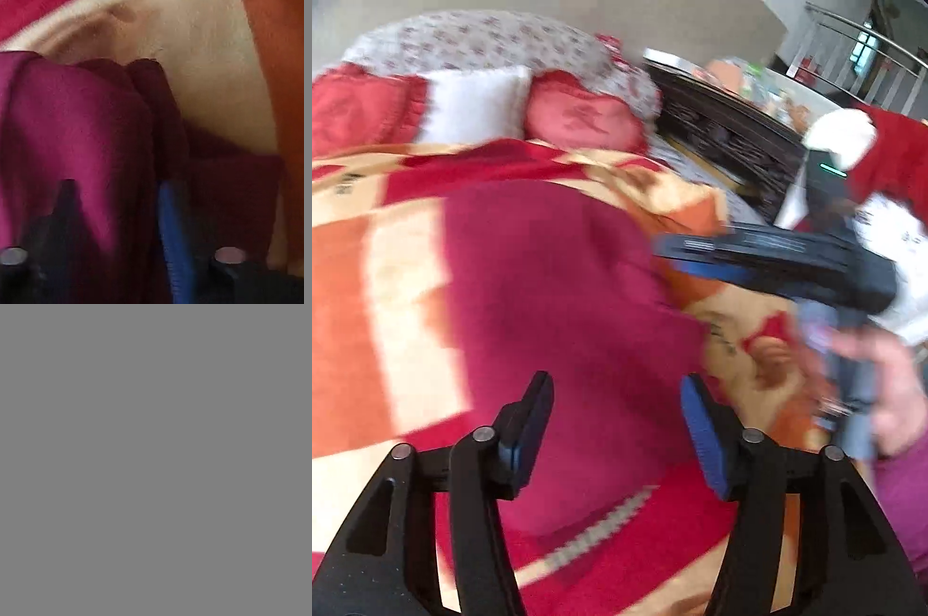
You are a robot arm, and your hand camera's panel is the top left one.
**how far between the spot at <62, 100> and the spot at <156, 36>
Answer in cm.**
9.7 cm

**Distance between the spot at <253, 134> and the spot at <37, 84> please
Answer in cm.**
11.2 cm

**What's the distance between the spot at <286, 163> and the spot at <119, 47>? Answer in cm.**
12.8 cm

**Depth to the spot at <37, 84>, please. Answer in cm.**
14.8 cm

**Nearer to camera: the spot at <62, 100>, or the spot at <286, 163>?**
The spot at <62, 100>

